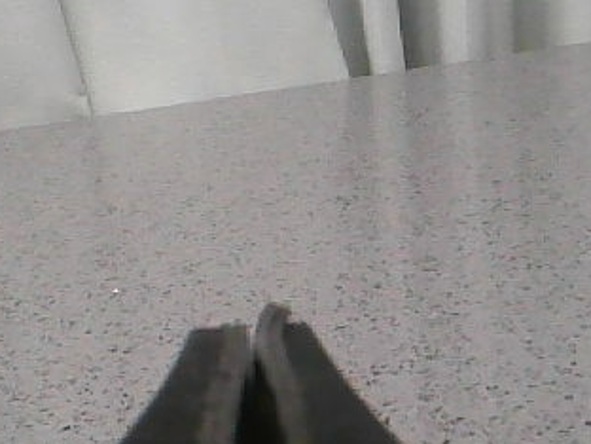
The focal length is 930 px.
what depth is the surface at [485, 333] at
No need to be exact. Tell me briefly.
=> The camera sees the surface at [485, 333] at a depth of 33 cm.
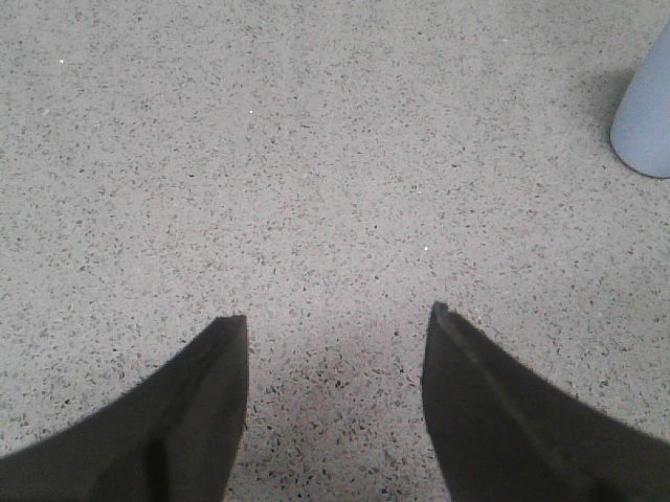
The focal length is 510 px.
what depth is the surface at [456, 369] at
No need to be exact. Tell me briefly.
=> The camera sees the surface at [456, 369] at a depth of 10 cm.
